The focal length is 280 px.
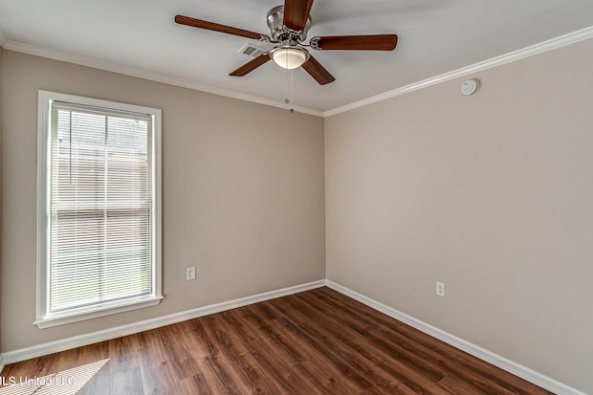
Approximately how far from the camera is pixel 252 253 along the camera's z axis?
3.30 meters

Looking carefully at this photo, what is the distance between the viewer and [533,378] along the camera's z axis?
201cm

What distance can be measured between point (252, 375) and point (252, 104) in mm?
2675

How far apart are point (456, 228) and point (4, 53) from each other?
3854 millimetres

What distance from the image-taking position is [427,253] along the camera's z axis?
106 inches

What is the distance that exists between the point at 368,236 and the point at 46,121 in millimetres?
3202

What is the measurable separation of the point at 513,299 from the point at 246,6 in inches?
109

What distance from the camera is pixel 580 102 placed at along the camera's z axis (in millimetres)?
1832

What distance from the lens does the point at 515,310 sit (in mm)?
2131

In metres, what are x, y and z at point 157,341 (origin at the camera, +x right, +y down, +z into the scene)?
(-1.23, 1.27, 2.49)

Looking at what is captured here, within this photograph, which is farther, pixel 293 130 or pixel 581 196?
pixel 293 130

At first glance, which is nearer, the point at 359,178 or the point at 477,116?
the point at 477,116

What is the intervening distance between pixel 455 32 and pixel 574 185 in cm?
129

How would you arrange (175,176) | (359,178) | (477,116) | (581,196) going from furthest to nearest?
(359,178) → (175,176) → (477,116) → (581,196)

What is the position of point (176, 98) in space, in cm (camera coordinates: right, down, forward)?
(-120, -99, 280)

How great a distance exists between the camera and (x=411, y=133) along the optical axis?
9.27 feet

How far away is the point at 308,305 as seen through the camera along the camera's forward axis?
3272mm

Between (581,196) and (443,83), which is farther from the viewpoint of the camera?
(443,83)

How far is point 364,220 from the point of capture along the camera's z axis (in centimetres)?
335

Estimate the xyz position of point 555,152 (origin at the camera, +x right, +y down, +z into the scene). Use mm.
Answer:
(1788, -311, 1934)

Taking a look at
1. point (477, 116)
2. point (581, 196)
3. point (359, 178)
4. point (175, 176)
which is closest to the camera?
point (581, 196)

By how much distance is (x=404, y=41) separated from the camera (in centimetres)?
202

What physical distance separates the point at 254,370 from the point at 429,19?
2708 mm
